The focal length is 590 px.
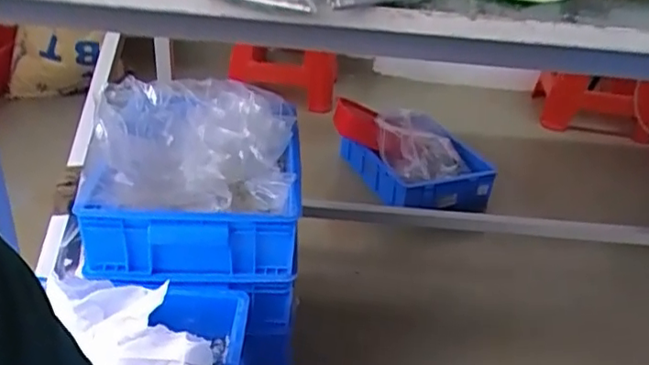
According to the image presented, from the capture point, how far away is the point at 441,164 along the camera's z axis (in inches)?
61.70

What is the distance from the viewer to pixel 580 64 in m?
0.579

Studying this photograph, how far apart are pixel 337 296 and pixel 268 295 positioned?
1.649 ft

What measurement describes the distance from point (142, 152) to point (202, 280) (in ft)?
0.716

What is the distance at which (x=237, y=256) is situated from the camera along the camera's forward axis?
80.7 centimetres

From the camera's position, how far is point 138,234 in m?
0.765

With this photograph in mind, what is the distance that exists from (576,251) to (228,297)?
0.876 meters

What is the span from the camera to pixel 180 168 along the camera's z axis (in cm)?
85.8

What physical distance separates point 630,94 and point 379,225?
1.483m

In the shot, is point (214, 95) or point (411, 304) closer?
point (214, 95)

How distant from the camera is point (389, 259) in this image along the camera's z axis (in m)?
1.304

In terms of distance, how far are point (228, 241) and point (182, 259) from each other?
68mm

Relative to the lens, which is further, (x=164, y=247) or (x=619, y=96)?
(x=619, y=96)

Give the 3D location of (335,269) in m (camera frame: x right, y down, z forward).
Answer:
(0.026, 0.193, 1.323)

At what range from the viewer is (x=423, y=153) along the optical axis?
1592mm

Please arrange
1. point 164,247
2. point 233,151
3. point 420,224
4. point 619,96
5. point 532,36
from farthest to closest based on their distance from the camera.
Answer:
point 619,96 → point 420,224 → point 233,151 → point 164,247 → point 532,36

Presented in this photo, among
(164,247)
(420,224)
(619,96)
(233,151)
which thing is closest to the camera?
(164,247)

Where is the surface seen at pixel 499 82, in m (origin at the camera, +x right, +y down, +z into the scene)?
(0.683, -0.392, 2.318)

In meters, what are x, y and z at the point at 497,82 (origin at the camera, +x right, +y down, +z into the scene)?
(0.680, -0.392, 2.333)

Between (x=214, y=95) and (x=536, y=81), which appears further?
(x=536, y=81)

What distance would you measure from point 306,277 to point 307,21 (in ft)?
3.014

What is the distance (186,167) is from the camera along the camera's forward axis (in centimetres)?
87.5

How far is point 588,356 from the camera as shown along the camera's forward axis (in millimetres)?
1221
